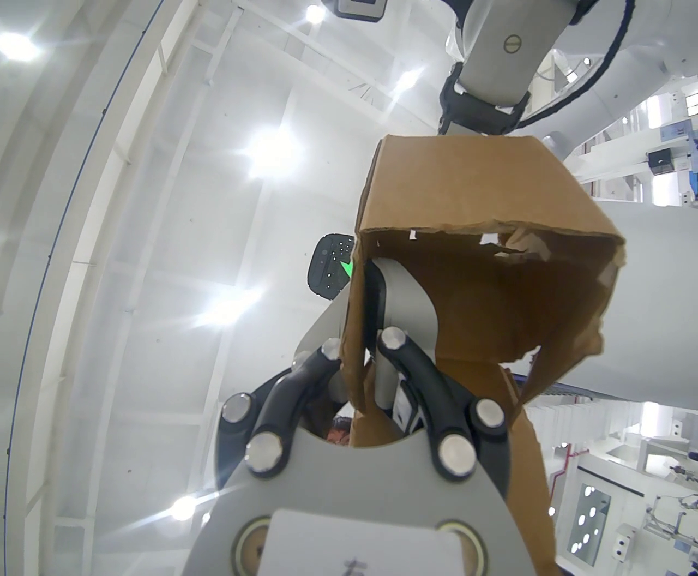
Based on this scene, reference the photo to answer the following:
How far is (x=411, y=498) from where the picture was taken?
0.169 ft

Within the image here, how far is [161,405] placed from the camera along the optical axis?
12.394ft

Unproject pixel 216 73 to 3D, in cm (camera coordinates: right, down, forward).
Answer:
(-203.1, -291.2, 351.0)

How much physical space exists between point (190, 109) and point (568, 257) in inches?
189.74

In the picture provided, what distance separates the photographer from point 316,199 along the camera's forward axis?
4.01 meters

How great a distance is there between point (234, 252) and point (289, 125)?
2042mm

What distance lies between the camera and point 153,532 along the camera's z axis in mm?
3690

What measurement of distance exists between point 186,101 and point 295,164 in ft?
5.72

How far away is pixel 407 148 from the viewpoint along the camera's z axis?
121 mm

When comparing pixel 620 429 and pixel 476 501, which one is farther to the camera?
pixel 620 429

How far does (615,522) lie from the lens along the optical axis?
350.7 centimetres

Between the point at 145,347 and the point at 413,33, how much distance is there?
250.27 inches

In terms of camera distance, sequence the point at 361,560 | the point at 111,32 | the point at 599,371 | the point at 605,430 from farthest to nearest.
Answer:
the point at 605,430
the point at 111,32
the point at 599,371
the point at 361,560

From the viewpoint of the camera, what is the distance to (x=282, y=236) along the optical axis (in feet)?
12.98

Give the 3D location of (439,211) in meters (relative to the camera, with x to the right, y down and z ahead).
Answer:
(0.027, -0.022, 0.086)

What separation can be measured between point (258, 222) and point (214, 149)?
3.902ft

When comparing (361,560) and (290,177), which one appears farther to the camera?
(290,177)

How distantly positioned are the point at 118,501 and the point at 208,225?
433.1cm

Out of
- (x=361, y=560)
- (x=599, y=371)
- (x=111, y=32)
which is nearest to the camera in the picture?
(x=361, y=560)

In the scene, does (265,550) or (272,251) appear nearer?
(265,550)

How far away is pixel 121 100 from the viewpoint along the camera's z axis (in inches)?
111.78

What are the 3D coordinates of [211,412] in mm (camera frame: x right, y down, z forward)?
(-2321, 2104, 3998)

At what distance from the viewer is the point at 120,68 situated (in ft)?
9.17
